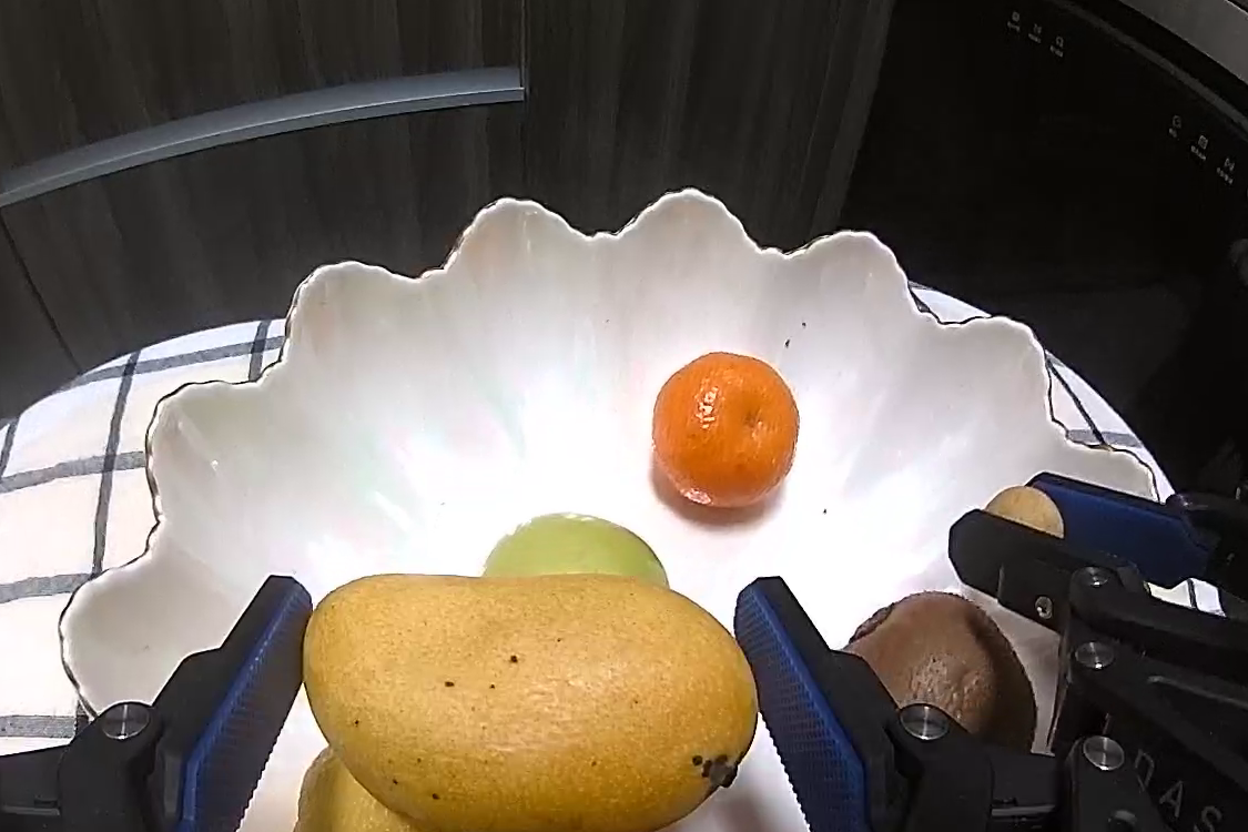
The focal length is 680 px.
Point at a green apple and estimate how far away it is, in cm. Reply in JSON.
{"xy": [574, 544], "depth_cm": 15.7}
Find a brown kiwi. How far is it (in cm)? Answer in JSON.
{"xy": [943, 665], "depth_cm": 12.7}
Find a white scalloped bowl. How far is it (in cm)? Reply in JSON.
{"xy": [418, 343], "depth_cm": 21.2}
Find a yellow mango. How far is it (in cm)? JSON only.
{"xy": [534, 717], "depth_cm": 9.2}
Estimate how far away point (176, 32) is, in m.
0.508
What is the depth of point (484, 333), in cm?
22.1
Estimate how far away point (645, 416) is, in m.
0.233
